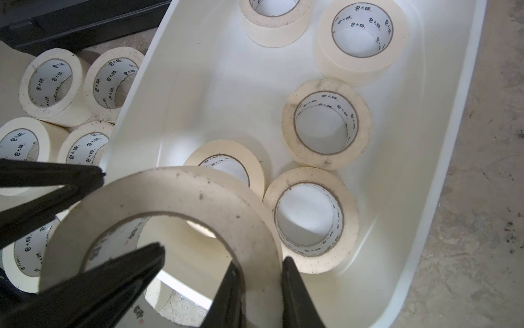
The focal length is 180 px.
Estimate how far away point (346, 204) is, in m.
0.22
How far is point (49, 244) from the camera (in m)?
0.08
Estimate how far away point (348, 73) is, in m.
0.25
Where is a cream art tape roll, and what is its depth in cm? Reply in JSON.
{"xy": [361, 40], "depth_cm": 28.7}
